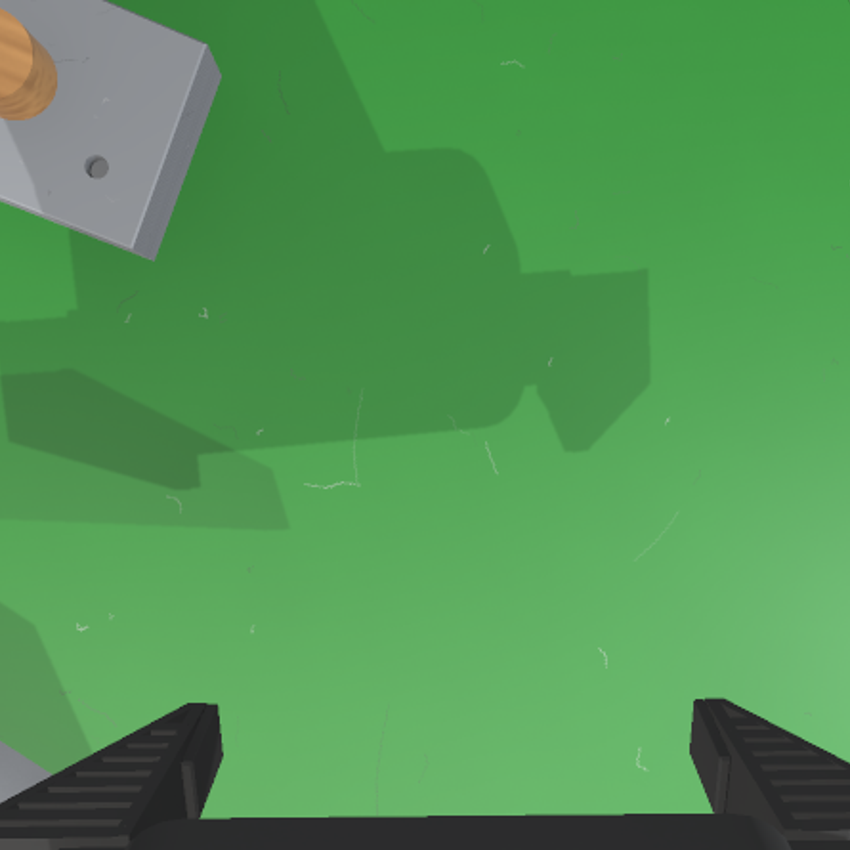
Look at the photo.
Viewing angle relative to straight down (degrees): 5
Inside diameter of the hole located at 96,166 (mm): 5
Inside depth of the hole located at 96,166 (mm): 5
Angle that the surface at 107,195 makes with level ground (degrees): 0
